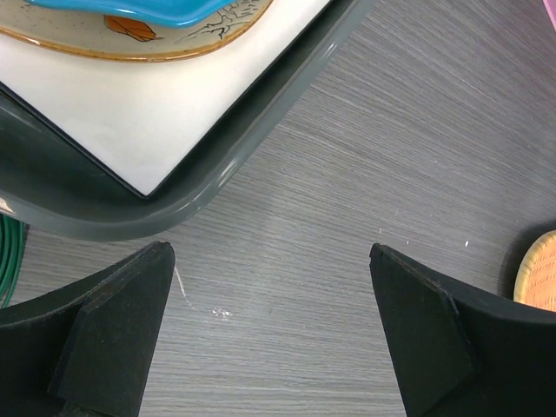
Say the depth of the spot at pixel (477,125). 32.6 centimetres
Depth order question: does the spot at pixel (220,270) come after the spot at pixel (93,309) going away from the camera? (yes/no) yes
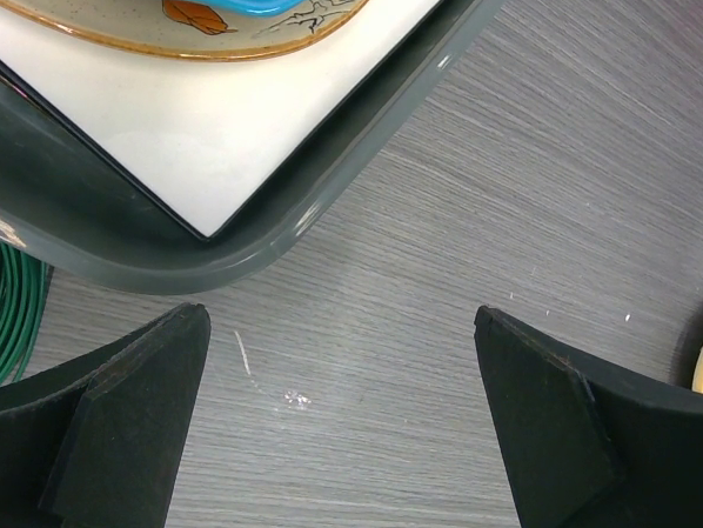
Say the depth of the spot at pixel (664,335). 35.6 centimetres
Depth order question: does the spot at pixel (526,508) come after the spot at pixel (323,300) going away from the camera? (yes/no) no
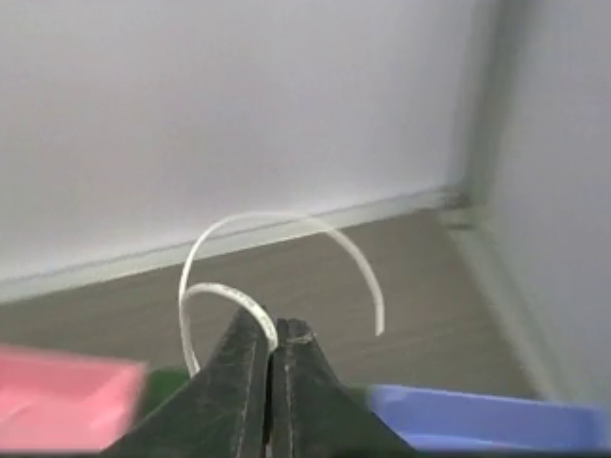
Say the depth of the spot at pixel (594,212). 61.6 centimetres
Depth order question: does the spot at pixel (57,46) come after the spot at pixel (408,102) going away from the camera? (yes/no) no
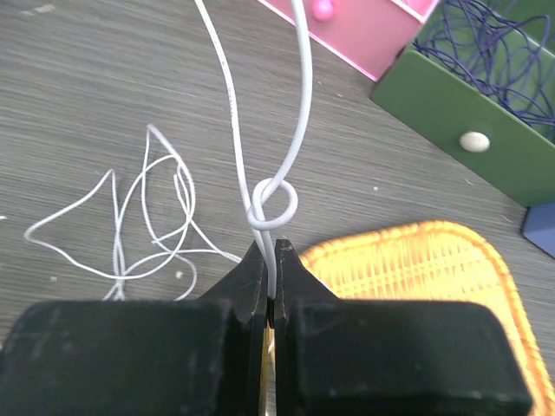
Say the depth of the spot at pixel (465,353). 3.2 centimetres
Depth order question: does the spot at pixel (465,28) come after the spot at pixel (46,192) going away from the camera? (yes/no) yes
